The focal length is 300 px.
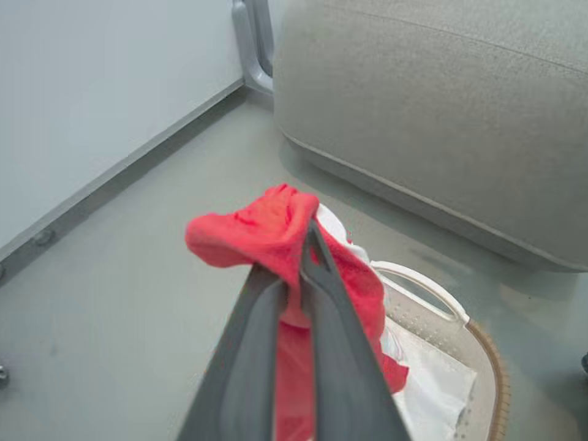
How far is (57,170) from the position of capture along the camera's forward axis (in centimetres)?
47.7

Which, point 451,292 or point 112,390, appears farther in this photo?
point 451,292

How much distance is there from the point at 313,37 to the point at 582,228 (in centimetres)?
39.7

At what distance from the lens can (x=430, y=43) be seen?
31.9 cm

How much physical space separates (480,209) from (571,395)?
0.285 m

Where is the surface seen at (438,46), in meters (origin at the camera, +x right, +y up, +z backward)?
(0.157, 0.189, -0.317)

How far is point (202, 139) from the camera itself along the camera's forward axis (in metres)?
0.704

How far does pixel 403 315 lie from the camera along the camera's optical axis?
38.1 centimetres

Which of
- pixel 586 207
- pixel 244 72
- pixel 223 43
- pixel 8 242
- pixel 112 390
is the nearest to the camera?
pixel 586 207

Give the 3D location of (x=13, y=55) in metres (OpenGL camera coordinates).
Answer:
(-0.370, 0.218, -0.356)

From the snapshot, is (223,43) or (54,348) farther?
(223,43)

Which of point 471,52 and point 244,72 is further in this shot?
point 244,72

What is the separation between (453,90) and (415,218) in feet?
0.927

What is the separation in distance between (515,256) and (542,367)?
160 millimetres

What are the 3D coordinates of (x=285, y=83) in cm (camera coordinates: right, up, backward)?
(-1.2, 21.1, -45.1)

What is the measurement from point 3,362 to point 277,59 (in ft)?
2.090

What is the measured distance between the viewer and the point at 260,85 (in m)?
0.703

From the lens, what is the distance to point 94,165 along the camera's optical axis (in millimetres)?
527

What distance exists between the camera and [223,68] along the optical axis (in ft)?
2.186

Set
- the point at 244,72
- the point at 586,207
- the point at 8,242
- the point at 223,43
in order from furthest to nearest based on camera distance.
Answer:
the point at 244,72
the point at 223,43
the point at 8,242
the point at 586,207

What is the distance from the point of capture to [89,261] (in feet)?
1.742

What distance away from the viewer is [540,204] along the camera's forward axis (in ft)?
1.144

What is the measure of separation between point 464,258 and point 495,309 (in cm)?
9.0
